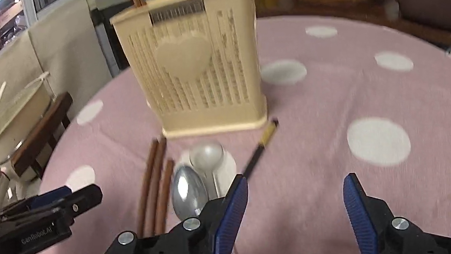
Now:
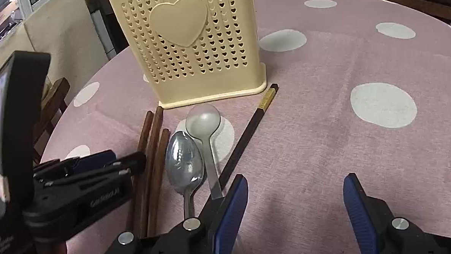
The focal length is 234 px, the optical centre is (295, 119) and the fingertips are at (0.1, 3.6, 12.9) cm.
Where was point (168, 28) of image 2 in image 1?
[172, 62]
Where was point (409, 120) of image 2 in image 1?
[403, 156]
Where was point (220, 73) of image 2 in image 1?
[223, 107]
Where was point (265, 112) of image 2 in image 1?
[265, 148]
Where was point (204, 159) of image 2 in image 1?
[208, 193]
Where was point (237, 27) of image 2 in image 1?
[240, 65]
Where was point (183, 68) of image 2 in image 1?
[187, 100]
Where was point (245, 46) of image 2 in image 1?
[247, 83]
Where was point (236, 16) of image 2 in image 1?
[239, 55]
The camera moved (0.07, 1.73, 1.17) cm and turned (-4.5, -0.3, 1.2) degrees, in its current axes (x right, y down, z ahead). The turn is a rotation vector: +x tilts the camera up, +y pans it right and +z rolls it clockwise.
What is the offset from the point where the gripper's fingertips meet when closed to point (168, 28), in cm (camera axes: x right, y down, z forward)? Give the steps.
In image 1: (172, 62)
Lens distortion: too large to triangulate
Depth by eye ≈ 18.0 cm
Right of the camera ≈ -11.7 cm
Down from the camera ≈ -8.3 cm
From the fingertips = (right, down, depth) − fingertips = (-11.7, -8.3, 18.0) − (0.1, 3.6, 12.9) = (-11.8, -11.9, 5.1) cm
Is that point where the fingertips would close? no
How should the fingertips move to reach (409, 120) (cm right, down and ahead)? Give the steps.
In image 1: (403, 156)
Lens distortion: too large to triangulate
Depth by eye ≈ 20.6 cm
Right of the camera ≈ 11.0 cm
Down from the camera ≈ 0.1 cm
From the fingertips = (right, down, depth) − fingertips = (11.0, 0.1, 20.6) − (0.1, 3.6, 12.9) = (10.9, -3.5, 7.7) cm
Is that point where the fingertips would close? no
